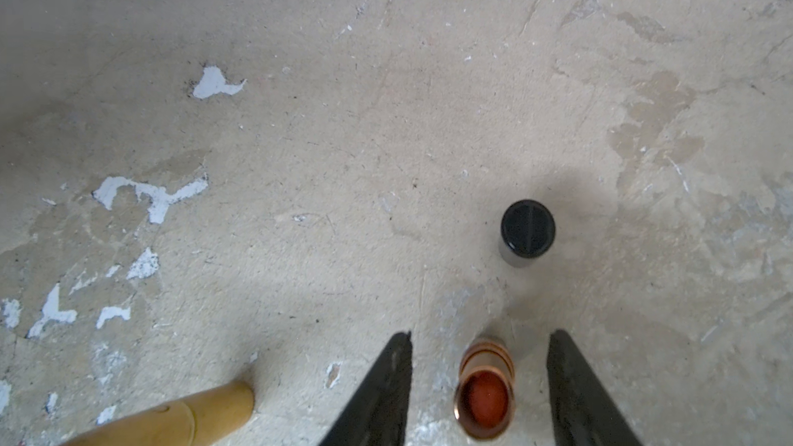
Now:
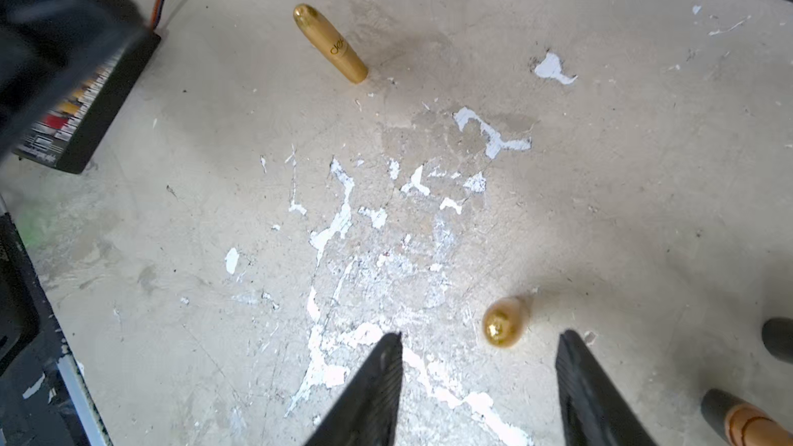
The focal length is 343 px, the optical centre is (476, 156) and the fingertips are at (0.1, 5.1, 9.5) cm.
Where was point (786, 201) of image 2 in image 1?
[481, 109]
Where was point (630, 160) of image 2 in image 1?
[327, 143]
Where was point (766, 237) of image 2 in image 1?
[475, 153]
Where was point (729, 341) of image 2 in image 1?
[474, 277]
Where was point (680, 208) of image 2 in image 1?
[390, 167]
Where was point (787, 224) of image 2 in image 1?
[488, 130]
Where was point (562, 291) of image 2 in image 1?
[288, 336]
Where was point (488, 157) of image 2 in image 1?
[154, 224]
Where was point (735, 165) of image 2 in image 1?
[428, 98]
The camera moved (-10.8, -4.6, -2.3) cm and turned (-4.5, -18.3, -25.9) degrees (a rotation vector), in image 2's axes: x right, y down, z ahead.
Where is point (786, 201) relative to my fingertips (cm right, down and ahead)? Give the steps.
Match in image 1: (481, 109)
Lens distortion: small
With the camera's turn undone = (481, 109) rotated by (4.5, 18.3, 25.9) degrees = (621, 111)
Shift in x = 621 - 786 = -165 px
Pixels from centre = 621 - 476 = 145 px
Depth = (focal length × move right - pixels from centre × move ahead) / shift = (343 × (-10.8) - 145 × (-2.3)) / (-165) = (-3704.4 - (-333.5)) / (-165) = -3370.9 / (-165) = 20.4 cm
Right of the camera ≈ 18.5 cm
Down from the camera ≈ 2.5 cm
From the fingertips = (right, down, depth) - fingertips = (18.5, 2.5, 20.4) - (0.1, 5.1, 9.5) = (18.4, -2.6, 10.9) cm
If I closed now, would that point be between the fingertips? no
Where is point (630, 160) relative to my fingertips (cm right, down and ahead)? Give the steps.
Match in image 1: (327, 143)
Lens distortion: small
With the camera's turn undone = (327, 143) rotated by (4.5, 18.3, 25.9) degrees = (465, 82)
Shift in x = 465 - 630 = -165 px
Pixels from centre = 465 - 476 = -11 px
Depth = (focal length × move right - pixels from centre × move ahead) / shift = (343 × (-10.8) - (-11) × (-2.3)) / (-165) = (-3704.4 - 25.3) / (-165) = -3729.7 / (-165) = 22.6 cm
Right of the camera = (x - centre x) × depth / focal length = (630 - 476) × 22.6 / 343 = 10.1 cm
Down from the camera = (y - centre y) × depth / focal length = (160 - 156) × 22.6 / 343 = 0.3 cm
From the fingertips = (right, down, depth) - fingertips = (10.1, 0.3, 22.6) - (0.1, 5.1, 9.5) = (10.0, -4.8, 13.1) cm
If I closed now, would that point be between the fingertips? no
